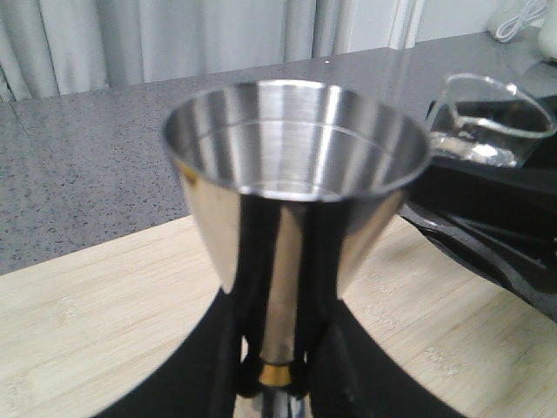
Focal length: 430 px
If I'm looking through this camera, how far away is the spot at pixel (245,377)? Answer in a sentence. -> From where the picture was taken, the spot at pixel (245,377) is about 2.8 inches away.
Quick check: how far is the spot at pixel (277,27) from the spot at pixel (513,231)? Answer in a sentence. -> Measured point to point, the spot at pixel (277,27) and the spot at pixel (513,231) are 22.9 inches apart.
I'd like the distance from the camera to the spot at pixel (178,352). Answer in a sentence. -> In this image, the depth of the spot at pixel (178,352) is roughly 2.9 inches.
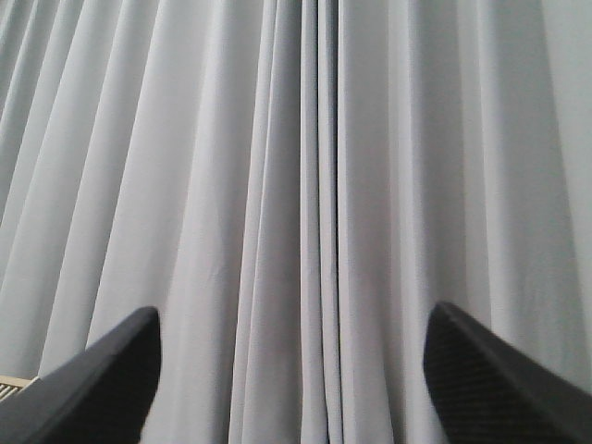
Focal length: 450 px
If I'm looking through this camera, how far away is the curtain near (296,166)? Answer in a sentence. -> From where the picture was taken, the curtain near (296,166) is about 29.4 inches away.
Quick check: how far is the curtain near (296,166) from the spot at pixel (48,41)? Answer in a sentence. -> Measured point to point, the curtain near (296,166) and the spot at pixel (48,41) are 31.2 inches apart.
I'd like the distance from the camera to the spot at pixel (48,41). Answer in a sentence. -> In this image, the depth of the spot at pixel (48,41) is roughly 44.1 inches.
